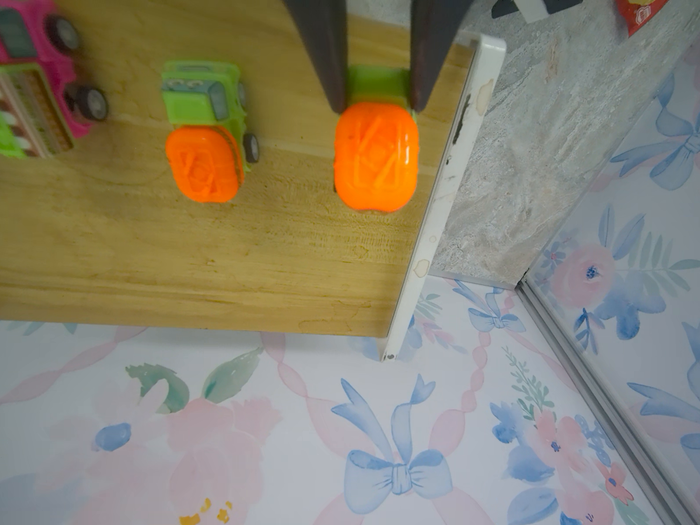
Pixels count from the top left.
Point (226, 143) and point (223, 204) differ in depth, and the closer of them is point (226, 143).
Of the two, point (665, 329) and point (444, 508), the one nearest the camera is point (444, 508).
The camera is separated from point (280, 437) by 0.369 metres.
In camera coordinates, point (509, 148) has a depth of 0.494 metres.
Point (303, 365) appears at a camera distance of 0.446 metres.
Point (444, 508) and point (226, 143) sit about 0.427 metres from each other.
